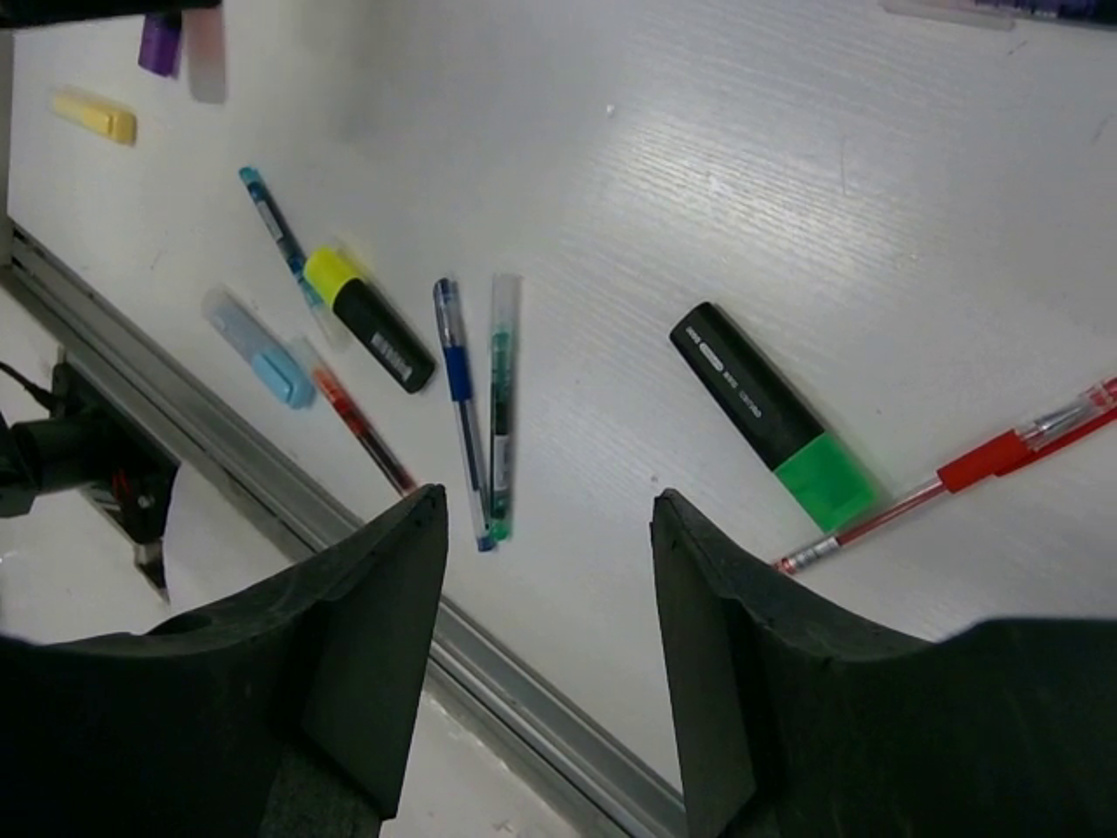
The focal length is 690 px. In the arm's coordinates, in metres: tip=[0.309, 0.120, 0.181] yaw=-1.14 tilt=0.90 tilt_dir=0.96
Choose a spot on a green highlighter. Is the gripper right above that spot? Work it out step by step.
Green highlighter: pixel (812, 463)
Going straight down, the gripper lands at: (760, 422)
Error right in the picture ~ 0.021 m
Error up in the picture ~ -0.015 m
Picture right, in the arm's axes = (cos(yaw), sin(yaw)) = (cos(-1.14), sin(-1.14)) = (0.418, -0.909)
Picture up, in the arm's axes = (-sin(yaw), cos(yaw)) = (0.909, 0.418)
Move = error right * picture right + error up * picture up = 0.021 * (0.418, -0.909) + (-0.015) * (0.909, 0.418) = (-0.005, -0.025) m
New position = tip + move = (0.309, 0.120) + (-0.005, -0.025) = (0.304, 0.095) m
Distance to move = sqrt((-0.005)**2 + (-0.025)**2) = 0.025 m
Lined up (within 0.02 m)? 0.025 >= 0.02, so no
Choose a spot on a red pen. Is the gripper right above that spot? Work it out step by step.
Red pen: pixel (1021, 446)
Going straight down, the gripper lands at: (760, 422)
Error right in the picture ~ 0.089 m
Error up in the picture ~ -0.002 m
Picture right, in the arm's axes = (cos(yaw), sin(yaw)) = (cos(-1.14), sin(-1.14)) = (0.418, -0.909)
Picture up, in the arm's axes = (-sin(yaw), cos(yaw)) = (0.909, 0.418)
Move = error right * picture right + error up * picture up = 0.089 * (0.418, -0.909) + (-0.002) * (0.909, 0.418) = (0.035, -0.082) m
New position = tip + move = (0.309, 0.120) + (0.035, -0.082) = (0.344, 0.038) m
Distance to move = sqrt(0.035**2 + (-0.082)**2) = 0.089 m
Lined up (within 0.02 m)? 0.089 >= 0.02, so no
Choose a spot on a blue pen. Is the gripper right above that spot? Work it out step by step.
Blue pen: pixel (447, 306)
Going straight down, the gripper lands at: (760, 422)
Error right in the picture ~ -0.174 m
Error up in the picture ~ 0.048 m
Picture right, in the arm's axes = (cos(yaw), sin(yaw)) = (cos(-1.14), sin(-1.14)) = (0.418, -0.909)
Picture up, in the arm's axes = (-sin(yaw), cos(yaw)) = (0.909, 0.418)
Move = error right * picture right + error up * picture up = -0.174 * (0.418, -0.909) + 0.048 * (0.909, 0.418) = (-0.029, 0.178) m
New position = tip + move = (0.309, 0.120) + (-0.029, 0.178) = (0.280, 0.298) m
Distance to move = sqrt((-0.029)**2 + 0.178**2) = 0.180 m
Lined up (within 0.02 m)? 0.180 >= 0.02, so no
